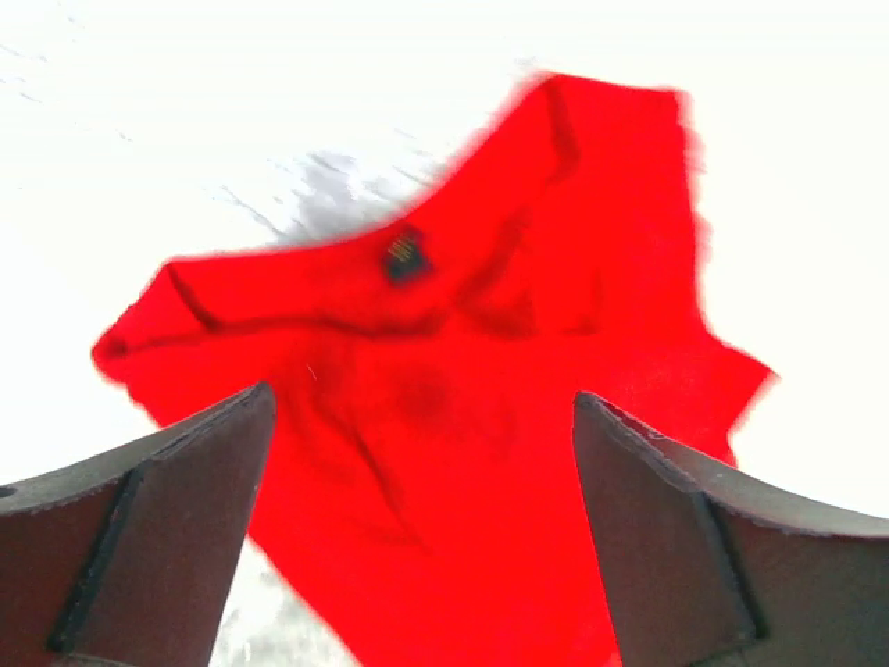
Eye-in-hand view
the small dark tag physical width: 0.015 m
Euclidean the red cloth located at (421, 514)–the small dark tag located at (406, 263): 0.102 m
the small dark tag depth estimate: 0.208 m
